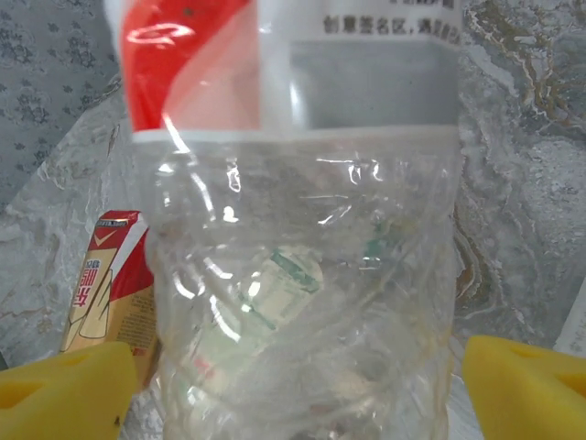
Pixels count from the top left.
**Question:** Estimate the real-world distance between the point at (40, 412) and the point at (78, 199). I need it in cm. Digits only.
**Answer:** 44.6

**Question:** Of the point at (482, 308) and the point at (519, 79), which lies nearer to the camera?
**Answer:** point at (482, 308)

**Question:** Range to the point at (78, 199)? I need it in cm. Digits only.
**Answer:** 44.3

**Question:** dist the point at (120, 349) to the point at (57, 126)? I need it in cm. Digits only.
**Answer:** 61.6

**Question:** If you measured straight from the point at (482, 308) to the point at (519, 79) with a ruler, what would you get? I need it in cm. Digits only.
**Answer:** 18.1

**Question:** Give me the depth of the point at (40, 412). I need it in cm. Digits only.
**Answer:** 6.3

